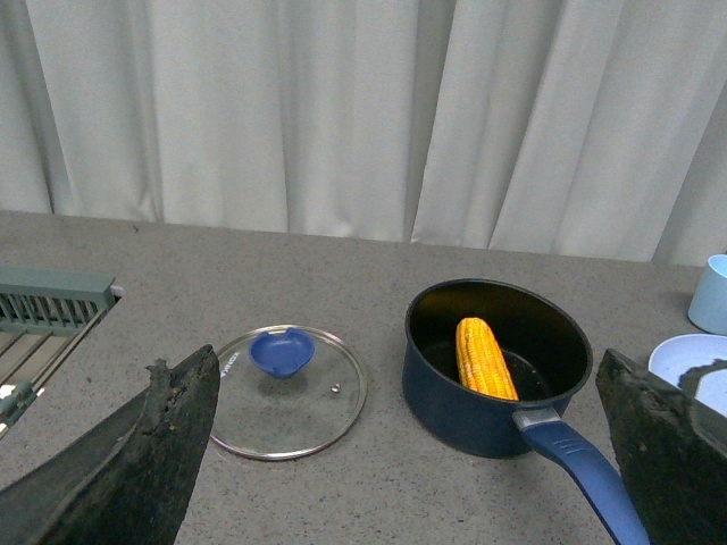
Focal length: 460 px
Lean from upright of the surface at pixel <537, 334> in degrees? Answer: 4
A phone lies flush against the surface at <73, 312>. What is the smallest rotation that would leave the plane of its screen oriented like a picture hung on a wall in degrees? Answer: 1
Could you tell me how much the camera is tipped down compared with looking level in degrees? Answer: 33
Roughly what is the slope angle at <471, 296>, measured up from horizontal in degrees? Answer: 82
